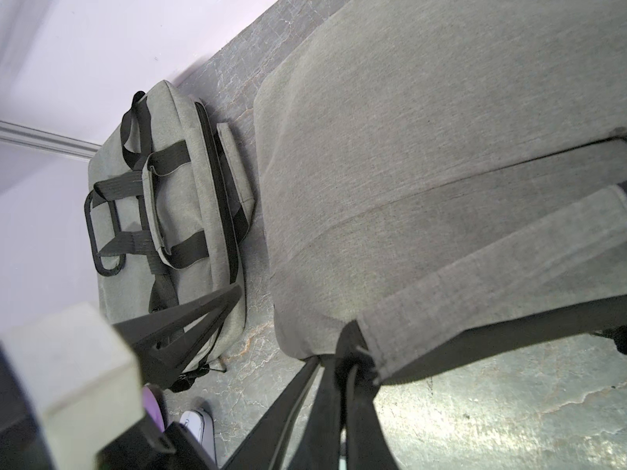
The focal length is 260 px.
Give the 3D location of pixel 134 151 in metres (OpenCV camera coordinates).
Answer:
(-0.276, -0.121, 0.434)

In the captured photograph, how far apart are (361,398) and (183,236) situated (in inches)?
14.05

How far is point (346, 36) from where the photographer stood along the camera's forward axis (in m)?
0.216

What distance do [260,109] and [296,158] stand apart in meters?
0.103

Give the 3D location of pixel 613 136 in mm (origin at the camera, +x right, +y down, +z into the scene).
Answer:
(131, -40, 104)

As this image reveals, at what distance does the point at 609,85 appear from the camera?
109 mm

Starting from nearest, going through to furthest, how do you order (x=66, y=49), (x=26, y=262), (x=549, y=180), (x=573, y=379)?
1. (x=549, y=180)
2. (x=573, y=379)
3. (x=66, y=49)
4. (x=26, y=262)

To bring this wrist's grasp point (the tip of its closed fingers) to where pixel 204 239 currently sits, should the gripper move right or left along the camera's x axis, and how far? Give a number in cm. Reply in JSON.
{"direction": "left", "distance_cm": 15.1}

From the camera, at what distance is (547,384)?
186 millimetres

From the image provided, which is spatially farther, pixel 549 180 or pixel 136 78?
pixel 136 78

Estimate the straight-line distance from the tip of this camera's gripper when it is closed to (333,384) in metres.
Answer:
0.012

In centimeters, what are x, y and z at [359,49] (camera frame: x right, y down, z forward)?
(3.7, -13.6, 20.3)

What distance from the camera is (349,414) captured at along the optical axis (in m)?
0.074

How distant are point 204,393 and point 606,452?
0.460 m

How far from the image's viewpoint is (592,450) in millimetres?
171

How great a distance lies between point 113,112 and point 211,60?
0.279 metres

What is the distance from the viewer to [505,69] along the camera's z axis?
136mm

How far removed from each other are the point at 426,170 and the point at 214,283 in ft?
0.952

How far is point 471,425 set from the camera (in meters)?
0.215

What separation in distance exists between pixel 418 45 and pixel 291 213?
143 mm

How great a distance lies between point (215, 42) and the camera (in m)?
0.447

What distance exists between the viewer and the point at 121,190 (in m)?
0.438

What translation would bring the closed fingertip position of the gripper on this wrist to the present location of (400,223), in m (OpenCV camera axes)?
(0.042, -0.056, 0.053)

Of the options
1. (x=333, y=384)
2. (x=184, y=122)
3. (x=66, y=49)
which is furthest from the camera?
(x=66, y=49)

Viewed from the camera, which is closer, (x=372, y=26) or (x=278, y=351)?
(x=372, y=26)

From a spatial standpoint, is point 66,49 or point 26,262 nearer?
point 66,49

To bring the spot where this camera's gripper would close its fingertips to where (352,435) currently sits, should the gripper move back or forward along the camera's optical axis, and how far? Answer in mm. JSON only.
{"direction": "back", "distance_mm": 28}
